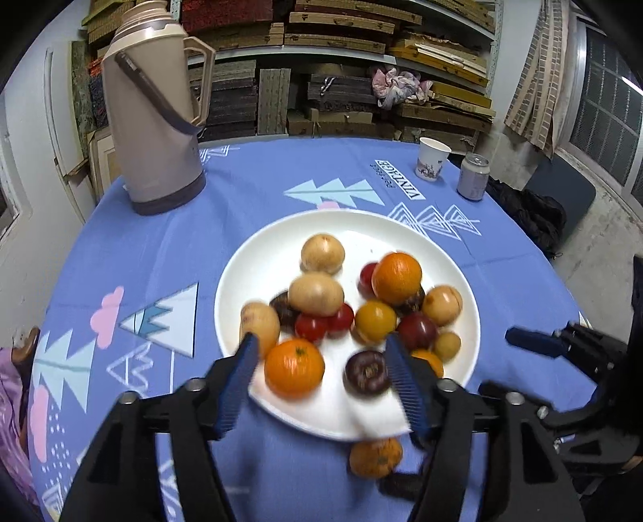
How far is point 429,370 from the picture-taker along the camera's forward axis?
86mm

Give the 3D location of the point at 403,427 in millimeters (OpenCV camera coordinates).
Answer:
(58, 111, 145)

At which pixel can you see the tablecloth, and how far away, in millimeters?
(161, 248), 294 millimeters

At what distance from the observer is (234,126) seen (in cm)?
112.0

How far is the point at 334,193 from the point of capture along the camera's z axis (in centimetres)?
40.4

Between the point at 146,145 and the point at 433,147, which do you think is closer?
the point at 146,145

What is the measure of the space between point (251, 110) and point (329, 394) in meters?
1.371

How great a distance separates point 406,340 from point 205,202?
0.365 m

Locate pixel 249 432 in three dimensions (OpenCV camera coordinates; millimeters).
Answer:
(-59, 129, 164)

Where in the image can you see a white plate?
[256, 276]

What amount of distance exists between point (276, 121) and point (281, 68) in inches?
12.58

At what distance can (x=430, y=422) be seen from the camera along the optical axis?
0.199 feet

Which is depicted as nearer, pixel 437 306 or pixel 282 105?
pixel 437 306

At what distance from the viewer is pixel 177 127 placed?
267mm

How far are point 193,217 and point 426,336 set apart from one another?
35.7cm

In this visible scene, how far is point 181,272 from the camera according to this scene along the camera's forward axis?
0.268 metres

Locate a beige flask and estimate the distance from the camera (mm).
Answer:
(154, 121), 244 mm

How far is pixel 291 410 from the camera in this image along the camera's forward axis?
15.9 cm

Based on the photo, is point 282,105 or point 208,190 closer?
point 208,190

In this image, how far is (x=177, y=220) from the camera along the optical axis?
33.7 centimetres
